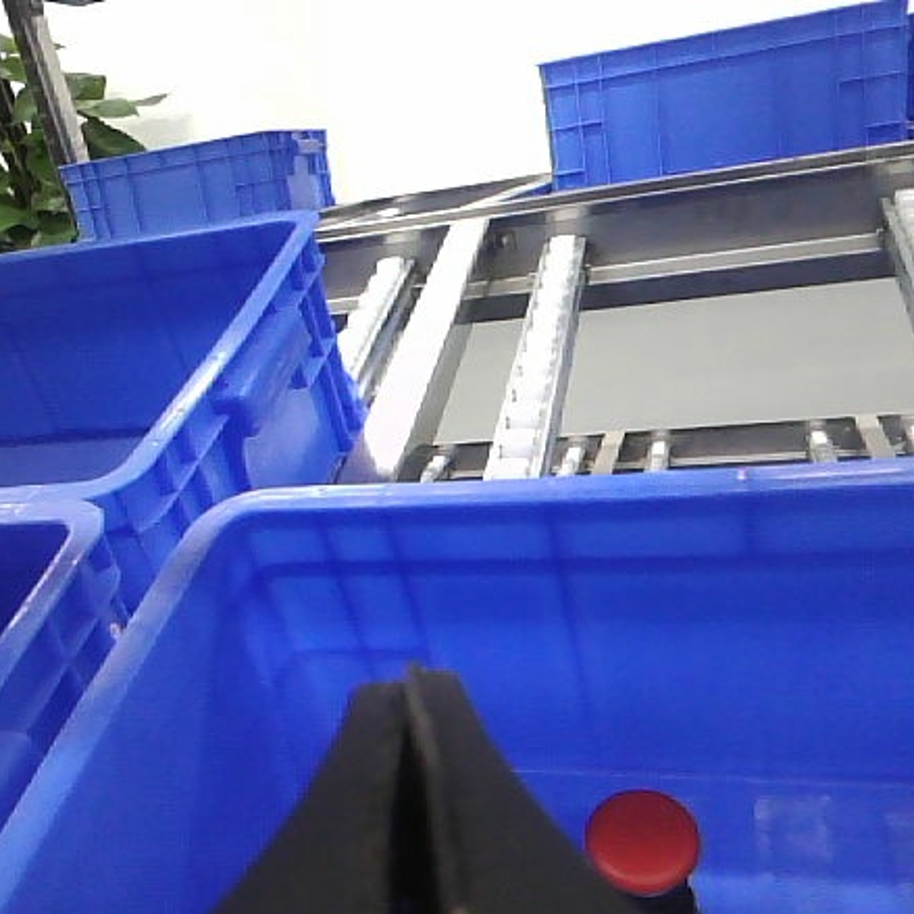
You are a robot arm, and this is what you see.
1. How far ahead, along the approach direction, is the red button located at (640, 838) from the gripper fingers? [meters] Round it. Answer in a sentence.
The forward distance from the fingertips along the tool axis to the red button located at (640, 838) is 0.19 m.
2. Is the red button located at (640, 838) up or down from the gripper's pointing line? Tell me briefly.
It's down.
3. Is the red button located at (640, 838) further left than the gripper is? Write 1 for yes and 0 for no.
0
